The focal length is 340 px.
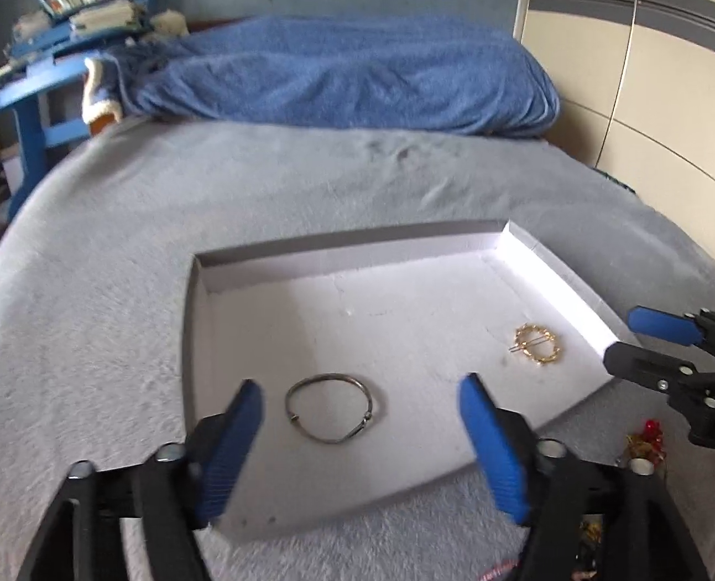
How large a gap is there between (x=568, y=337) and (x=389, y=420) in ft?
0.566

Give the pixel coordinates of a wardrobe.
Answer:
(667, 69)

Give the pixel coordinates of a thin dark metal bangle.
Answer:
(328, 410)

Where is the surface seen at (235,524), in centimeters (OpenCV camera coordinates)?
(-5.8, 10.9, 12.5)

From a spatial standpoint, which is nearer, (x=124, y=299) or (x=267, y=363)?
(x=267, y=363)

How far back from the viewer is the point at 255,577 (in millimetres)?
107

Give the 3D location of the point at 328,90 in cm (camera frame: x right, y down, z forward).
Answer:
(-7.6, -50.9, 76.1)

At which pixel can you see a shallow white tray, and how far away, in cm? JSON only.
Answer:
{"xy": [230, 285], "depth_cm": 24.8}

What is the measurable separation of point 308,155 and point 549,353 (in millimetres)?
460

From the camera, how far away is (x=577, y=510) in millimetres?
45

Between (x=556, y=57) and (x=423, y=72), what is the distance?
1.117 meters

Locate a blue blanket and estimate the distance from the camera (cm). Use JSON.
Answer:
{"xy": [351, 75], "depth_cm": 76.3}

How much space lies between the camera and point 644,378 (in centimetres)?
12.0

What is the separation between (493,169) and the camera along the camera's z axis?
587mm

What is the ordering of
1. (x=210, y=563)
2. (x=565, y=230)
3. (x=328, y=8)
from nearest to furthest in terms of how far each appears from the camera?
(x=210, y=563), (x=565, y=230), (x=328, y=8)

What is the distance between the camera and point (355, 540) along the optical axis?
127 mm

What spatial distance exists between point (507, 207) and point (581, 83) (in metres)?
1.428

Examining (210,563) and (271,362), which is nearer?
(210,563)

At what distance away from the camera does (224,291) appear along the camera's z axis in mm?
248

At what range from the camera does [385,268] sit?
28.9cm

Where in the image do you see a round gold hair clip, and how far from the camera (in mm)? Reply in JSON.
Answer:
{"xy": [538, 345], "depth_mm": 231}

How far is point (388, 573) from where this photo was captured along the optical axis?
11.4 cm
